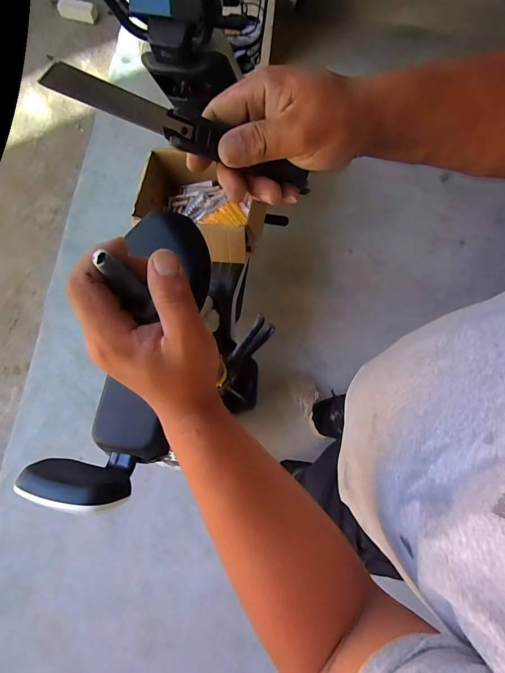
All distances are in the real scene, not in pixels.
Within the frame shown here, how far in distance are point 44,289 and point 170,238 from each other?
1169mm

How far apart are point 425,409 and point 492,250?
5.592 ft

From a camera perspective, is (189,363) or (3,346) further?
(3,346)

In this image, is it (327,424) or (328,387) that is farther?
(328,387)

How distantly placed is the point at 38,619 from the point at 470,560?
1.578 m

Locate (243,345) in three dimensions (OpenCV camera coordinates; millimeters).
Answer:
(-17, 17, 671)

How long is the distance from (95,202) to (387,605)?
1.869 m

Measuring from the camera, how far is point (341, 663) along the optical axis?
0.802ft

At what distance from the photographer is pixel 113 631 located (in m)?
1.206

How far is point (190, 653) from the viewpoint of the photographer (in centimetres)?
127.3

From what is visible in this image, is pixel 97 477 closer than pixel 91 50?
Yes

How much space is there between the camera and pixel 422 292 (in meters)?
1.587

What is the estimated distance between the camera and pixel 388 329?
156.4 cm

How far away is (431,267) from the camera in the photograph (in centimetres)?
158.3

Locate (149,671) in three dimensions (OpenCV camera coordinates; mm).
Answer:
(-370, 1206, 1213)

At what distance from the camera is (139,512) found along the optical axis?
1419mm

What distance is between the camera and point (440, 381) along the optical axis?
1.061ft

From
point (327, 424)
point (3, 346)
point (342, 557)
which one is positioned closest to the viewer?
point (342, 557)

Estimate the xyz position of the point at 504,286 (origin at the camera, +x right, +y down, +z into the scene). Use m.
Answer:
(1.187, -0.237, 1.585)

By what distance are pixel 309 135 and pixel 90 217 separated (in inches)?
65.61

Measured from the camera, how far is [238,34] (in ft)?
3.330

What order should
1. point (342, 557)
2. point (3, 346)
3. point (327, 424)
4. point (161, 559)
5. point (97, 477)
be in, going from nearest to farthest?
1. point (342, 557)
2. point (97, 477)
3. point (327, 424)
4. point (161, 559)
5. point (3, 346)

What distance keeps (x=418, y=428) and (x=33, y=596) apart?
5.062 ft
